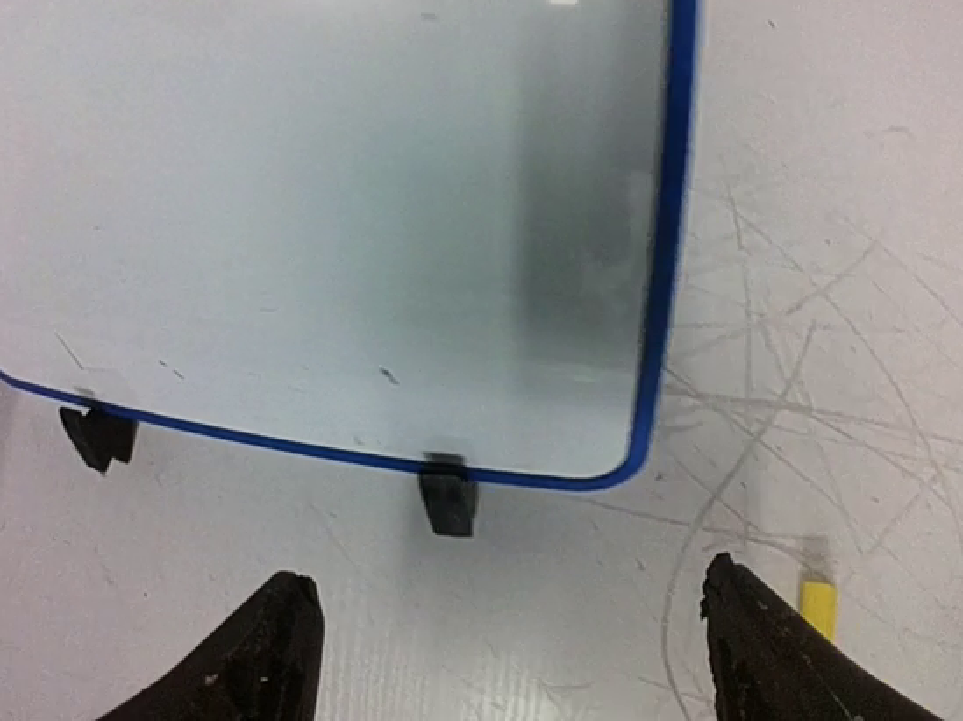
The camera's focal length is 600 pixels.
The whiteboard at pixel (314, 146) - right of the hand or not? no
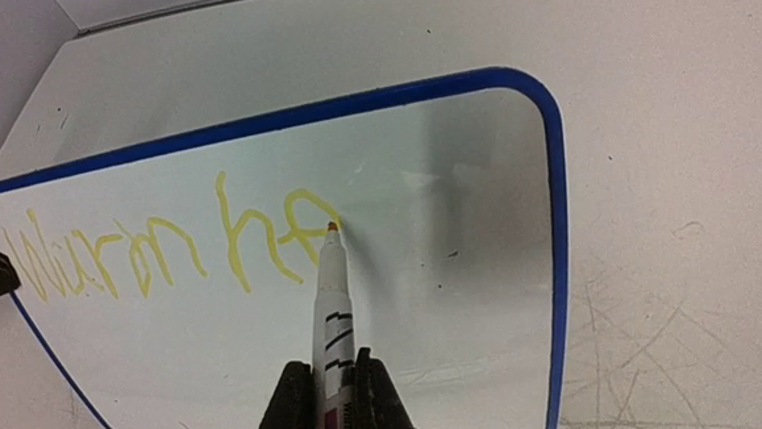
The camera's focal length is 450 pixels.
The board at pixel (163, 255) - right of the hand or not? no
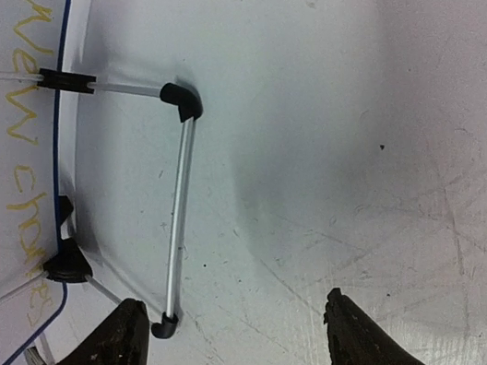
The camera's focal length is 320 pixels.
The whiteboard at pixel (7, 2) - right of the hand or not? no
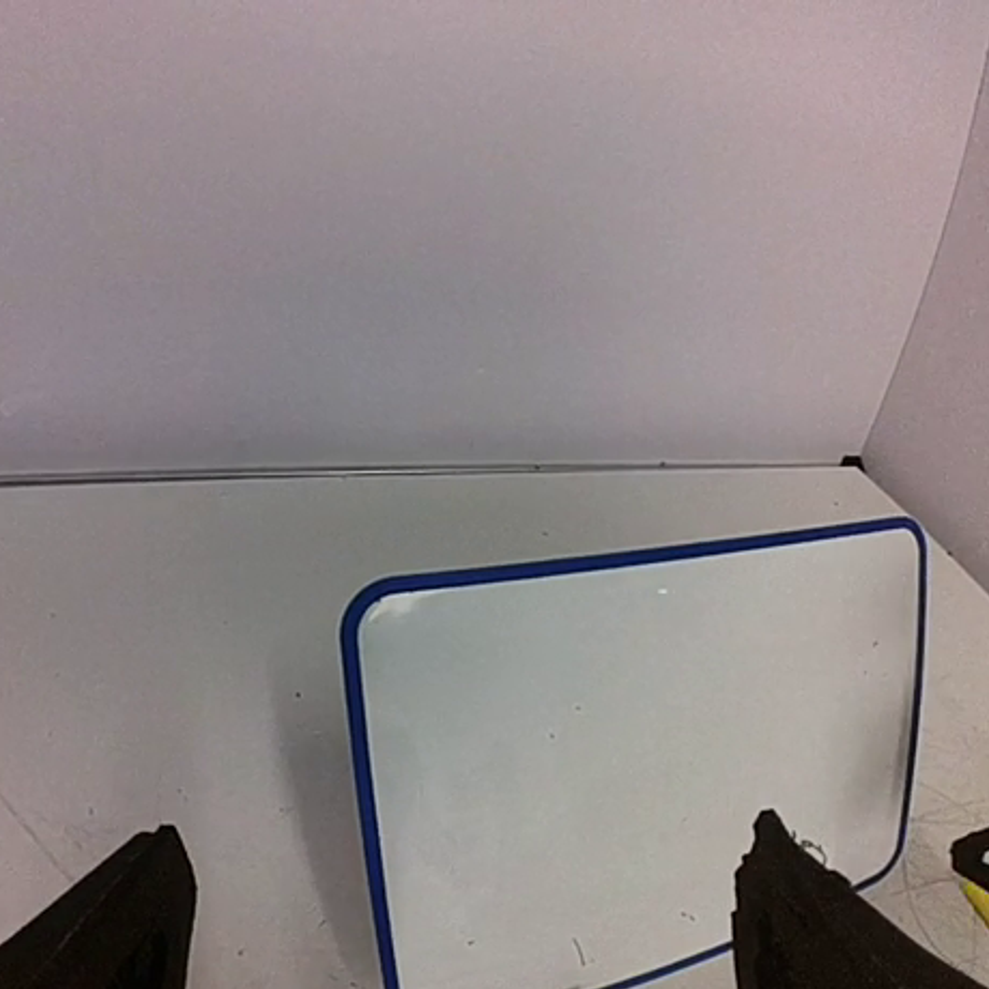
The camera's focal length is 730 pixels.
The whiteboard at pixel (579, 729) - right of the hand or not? yes
